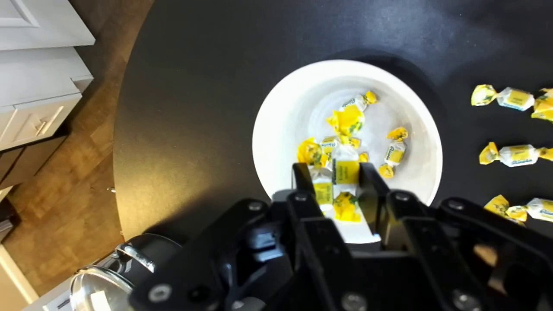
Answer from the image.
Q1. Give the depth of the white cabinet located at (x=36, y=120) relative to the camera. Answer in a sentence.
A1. Measured from the camera, the white cabinet located at (x=36, y=120) is 150.3 centimetres away.

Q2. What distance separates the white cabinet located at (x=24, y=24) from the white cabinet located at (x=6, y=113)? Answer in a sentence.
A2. Going straight from the white cabinet located at (x=24, y=24) to the white cabinet located at (x=6, y=113) covers 36.6 centimetres.

